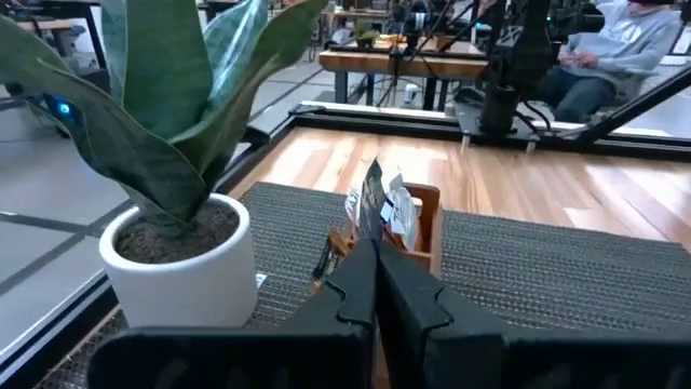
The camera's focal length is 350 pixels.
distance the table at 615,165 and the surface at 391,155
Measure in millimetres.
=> around 358 mm
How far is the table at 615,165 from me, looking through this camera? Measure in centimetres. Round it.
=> around 55 cm
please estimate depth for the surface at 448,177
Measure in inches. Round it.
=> around 20 in
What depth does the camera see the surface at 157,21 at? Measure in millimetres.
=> around 168 mm
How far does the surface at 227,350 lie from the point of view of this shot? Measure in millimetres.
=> around 33 mm
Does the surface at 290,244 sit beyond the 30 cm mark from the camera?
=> yes
